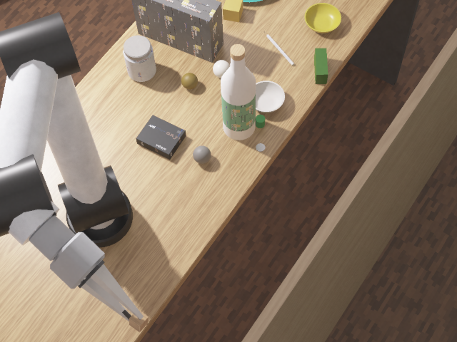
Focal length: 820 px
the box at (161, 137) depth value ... 1.89 m
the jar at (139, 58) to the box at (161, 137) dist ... 0.19 m
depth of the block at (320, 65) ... 1.96 m
